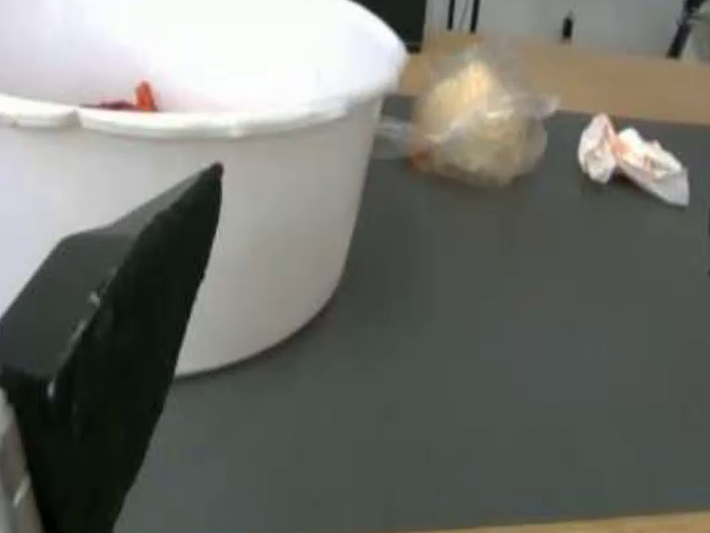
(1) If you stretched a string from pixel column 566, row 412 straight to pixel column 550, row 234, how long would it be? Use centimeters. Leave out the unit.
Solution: 13.9
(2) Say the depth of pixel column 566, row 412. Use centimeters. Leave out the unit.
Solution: 27.8
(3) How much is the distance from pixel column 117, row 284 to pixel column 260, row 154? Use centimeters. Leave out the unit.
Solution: 13.7
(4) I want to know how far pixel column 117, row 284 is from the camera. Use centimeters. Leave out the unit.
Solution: 9.5
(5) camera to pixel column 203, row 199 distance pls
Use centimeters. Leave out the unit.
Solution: 12.2
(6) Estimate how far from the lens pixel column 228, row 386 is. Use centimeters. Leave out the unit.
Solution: 27.1
